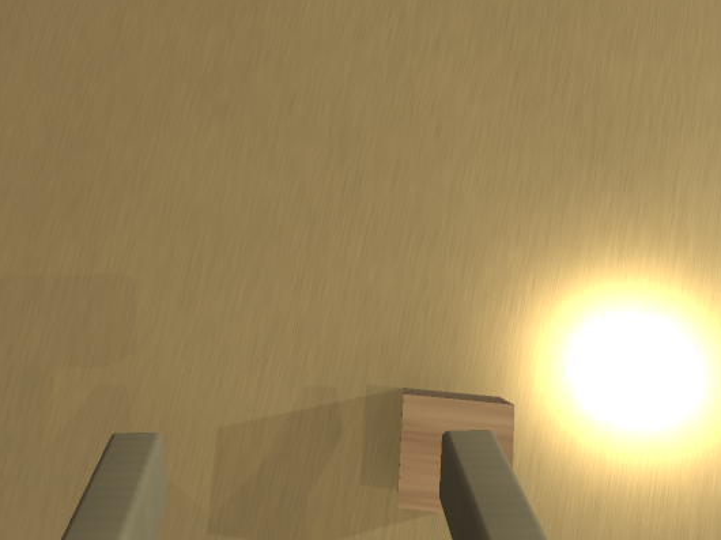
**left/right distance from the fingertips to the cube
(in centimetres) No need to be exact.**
Right: 4 centimetres

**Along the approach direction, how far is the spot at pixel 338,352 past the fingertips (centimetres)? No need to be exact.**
10 centimetres

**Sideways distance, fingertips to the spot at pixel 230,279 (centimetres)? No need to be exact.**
Left: 3 centimetres

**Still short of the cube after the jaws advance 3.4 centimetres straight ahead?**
Yes

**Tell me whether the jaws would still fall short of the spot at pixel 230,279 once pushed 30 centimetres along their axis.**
No

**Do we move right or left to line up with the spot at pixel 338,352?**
Right

